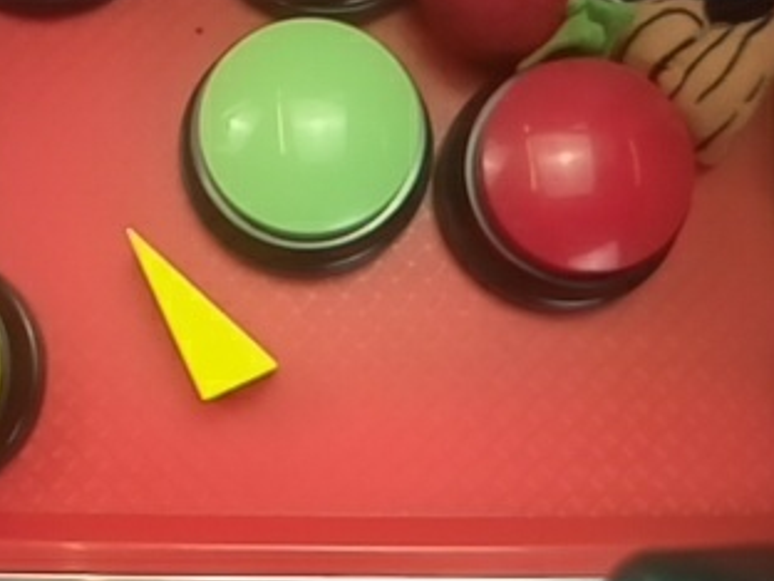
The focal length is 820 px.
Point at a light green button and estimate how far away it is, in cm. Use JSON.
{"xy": [308, 135], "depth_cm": 25.7}
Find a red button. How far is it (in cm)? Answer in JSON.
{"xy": [579, 167], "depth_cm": 25.6}
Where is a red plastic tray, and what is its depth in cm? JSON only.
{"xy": [529, 480], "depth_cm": 28.6}
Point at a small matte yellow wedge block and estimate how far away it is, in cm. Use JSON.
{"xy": [199, 319], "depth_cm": 26.1}
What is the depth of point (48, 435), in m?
0.285
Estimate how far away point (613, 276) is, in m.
0.267
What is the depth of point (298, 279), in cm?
28.7
